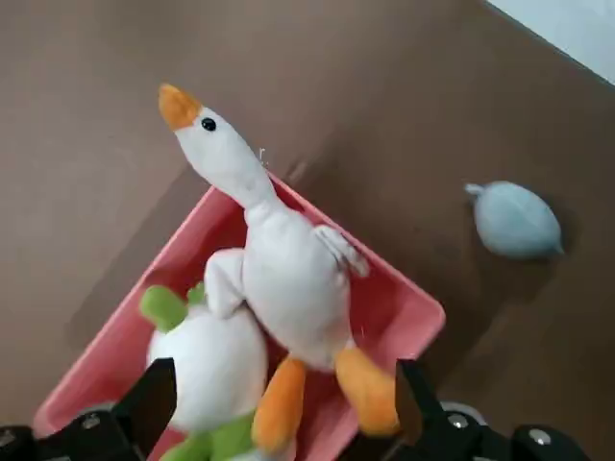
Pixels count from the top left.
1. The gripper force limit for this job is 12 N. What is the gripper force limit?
The gripper force limit is 12 N.
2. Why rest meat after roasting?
Resting helps the meat keep more of its juices when it is cut.
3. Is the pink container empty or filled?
It is filled with plush toys.
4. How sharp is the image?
It is a little soft, without much fine detail.
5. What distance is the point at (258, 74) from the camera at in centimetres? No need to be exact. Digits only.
44
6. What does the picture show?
A white plush goose with an orange beak and feet lies with a white and green plush in a pink container on a brown surface, with a small pale blue-grey object to the right and black gripper parts at the bottom edge.
